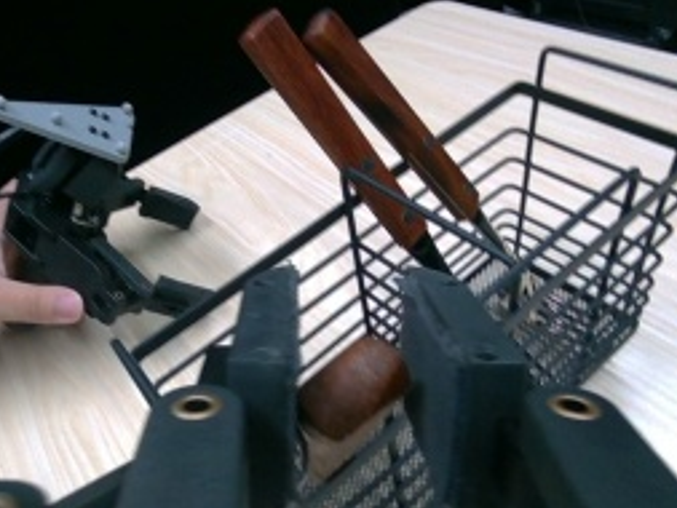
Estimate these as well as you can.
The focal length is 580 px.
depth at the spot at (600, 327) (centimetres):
28.4
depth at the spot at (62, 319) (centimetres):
31.7
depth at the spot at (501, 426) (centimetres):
7.7
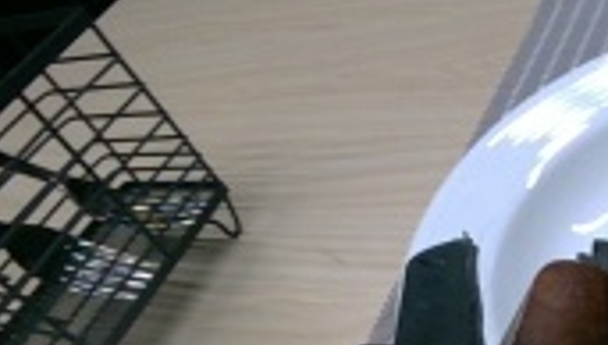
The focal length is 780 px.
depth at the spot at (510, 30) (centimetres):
42.1
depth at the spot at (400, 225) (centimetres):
34.8
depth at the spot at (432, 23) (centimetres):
47.1
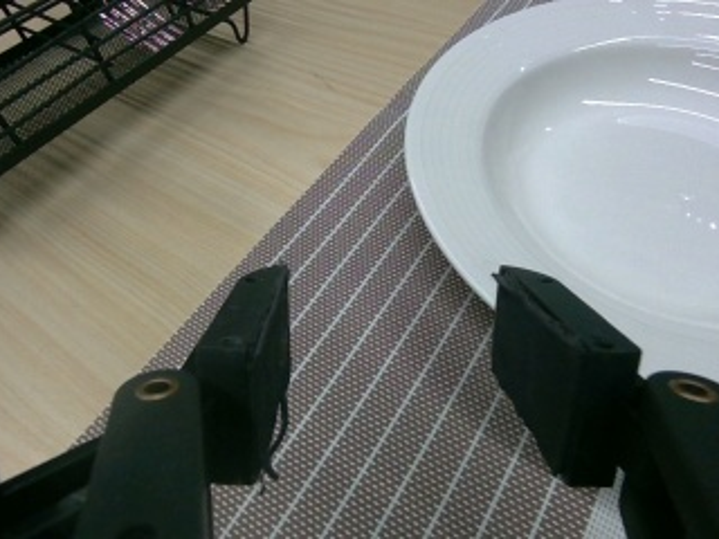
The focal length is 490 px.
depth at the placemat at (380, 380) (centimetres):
17.2
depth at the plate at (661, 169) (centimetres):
21.3
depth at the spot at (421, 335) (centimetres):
18.1
